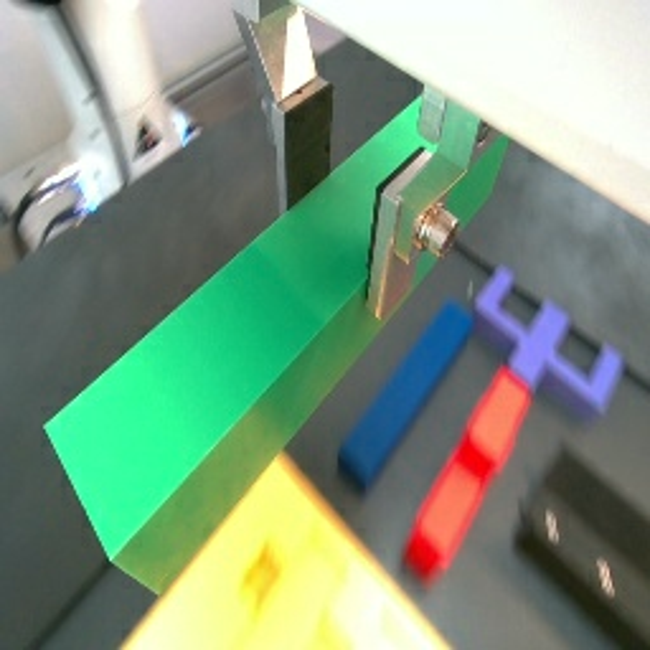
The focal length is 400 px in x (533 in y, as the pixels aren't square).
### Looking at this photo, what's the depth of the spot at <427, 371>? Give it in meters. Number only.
0.427

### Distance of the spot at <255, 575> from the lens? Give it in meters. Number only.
0.316

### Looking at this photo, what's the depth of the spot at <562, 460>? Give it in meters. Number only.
0.389

